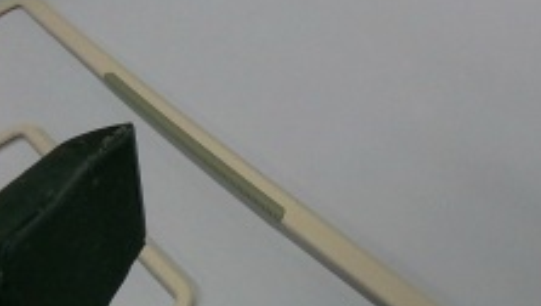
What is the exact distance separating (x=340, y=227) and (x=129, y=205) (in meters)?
0.155

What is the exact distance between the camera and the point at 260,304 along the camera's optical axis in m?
0.216

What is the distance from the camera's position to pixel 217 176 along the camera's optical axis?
26.1 centimetres

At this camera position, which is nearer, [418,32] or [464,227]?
[464,227]

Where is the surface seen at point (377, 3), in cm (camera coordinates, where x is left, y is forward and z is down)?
(-7.2, 34.3, -10.0)

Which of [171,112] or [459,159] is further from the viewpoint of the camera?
[171,112]

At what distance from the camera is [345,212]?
23.9cm

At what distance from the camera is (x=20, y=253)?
2.60 inches

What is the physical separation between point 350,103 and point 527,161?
9.5 centimetres

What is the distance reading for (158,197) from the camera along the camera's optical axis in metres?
0.257

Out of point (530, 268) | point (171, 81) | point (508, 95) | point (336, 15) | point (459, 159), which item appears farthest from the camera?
point (336, 15)

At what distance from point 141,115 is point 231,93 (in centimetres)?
5.0

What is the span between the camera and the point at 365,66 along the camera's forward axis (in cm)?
30.1

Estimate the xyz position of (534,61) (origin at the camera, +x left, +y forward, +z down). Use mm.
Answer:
(-153, 288, -52)

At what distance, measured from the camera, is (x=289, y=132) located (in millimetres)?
275

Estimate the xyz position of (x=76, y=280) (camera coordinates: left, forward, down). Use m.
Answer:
(0.026, 0.077, 0.017)

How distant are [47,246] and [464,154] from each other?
0.219 meters

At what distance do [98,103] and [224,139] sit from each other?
0.268 ft

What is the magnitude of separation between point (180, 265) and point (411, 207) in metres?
0.103

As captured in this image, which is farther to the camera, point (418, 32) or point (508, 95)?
point (418, 32)

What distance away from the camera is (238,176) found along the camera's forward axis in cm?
25.6

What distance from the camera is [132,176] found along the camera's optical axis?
0.302ft

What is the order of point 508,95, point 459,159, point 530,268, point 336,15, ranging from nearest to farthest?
point 530,268 < point 459,159 < point 508,95 < point 336,15
